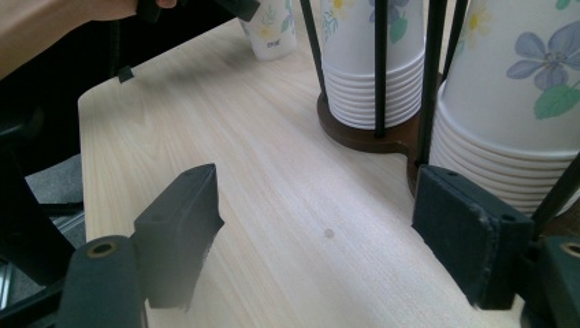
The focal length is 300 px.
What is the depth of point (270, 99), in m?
0.299
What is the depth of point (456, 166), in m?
0.148
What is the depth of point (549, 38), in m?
0.093
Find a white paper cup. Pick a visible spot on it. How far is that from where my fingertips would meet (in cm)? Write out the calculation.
Where the fingertips would meet: at (312, 180), depth ≈ 11.2 cm
White paper cup: at (271, 30), depth ≈ 32.7 cm
Ahead = object depth - fingertip depth = 32.7 - 11.2 = 21.5 cm
Right of the fingertips ≈ -2.9 cm
Down from the fingertips ≈ -15.3 cm
Total distance = sqrt(ahead^2 + right^2 + down^2) = sqrt(21.5^2 + (-2.9)^2 + (-15.3)^2) = 26.5 cm
